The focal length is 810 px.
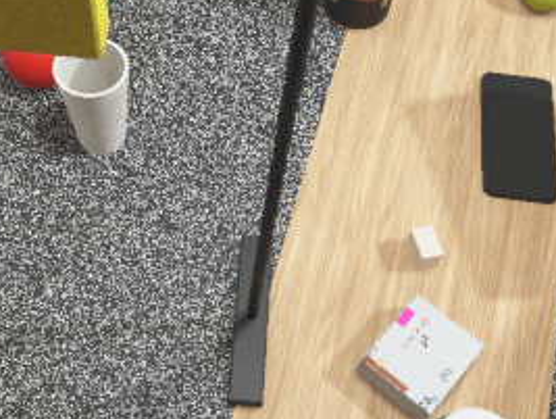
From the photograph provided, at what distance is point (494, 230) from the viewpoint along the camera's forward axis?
790mm

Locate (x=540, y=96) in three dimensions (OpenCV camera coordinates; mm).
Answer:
(267, -114, 865)

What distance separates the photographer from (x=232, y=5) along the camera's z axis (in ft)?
2.964

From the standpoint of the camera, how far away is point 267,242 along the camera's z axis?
0.581 meters

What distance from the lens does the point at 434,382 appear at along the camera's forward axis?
67.7 centimetres

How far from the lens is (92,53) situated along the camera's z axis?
0.414m

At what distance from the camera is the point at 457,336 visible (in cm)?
70.0

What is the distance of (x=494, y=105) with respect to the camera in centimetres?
85.4

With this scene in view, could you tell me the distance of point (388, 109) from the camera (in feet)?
2.789

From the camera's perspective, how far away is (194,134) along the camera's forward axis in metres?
0.813
